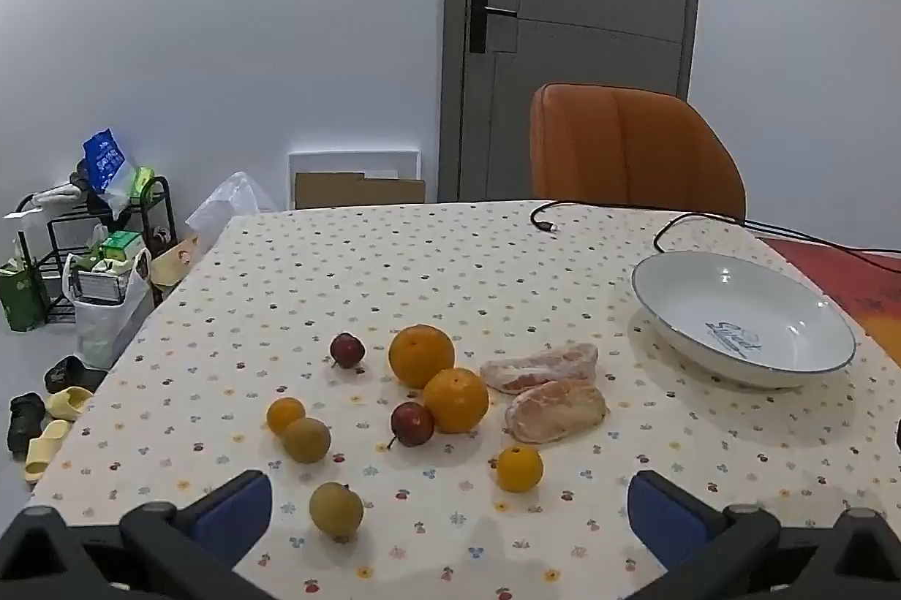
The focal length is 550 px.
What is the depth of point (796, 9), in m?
1.017
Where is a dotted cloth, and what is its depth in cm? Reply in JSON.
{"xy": [444, 546], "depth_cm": 25.6}
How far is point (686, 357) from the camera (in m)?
0.406
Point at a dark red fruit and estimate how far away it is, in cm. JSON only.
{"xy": [412, 424], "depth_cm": 30.5}
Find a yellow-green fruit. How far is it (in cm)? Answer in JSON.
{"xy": [334, 506], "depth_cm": 24.8}
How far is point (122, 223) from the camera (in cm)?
163.2
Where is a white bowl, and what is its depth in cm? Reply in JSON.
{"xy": [744, 321], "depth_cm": 45.0}
